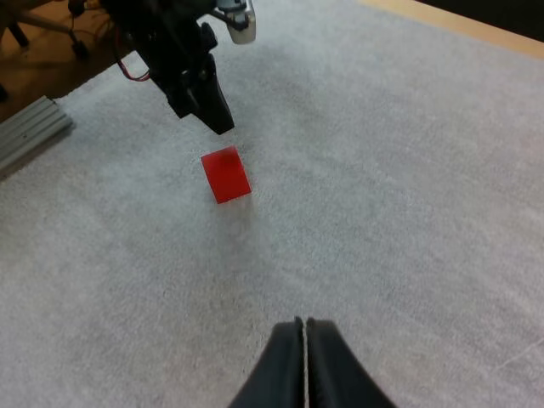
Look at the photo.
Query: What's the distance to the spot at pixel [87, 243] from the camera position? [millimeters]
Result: 562
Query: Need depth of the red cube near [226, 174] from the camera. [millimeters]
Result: 542
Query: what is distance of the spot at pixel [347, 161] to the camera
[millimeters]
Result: 570
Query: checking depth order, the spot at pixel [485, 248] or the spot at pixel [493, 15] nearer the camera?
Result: spot at pixel [485, 248]
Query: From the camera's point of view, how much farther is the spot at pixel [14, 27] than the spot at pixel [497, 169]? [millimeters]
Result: 1780
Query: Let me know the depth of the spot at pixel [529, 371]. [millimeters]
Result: 402
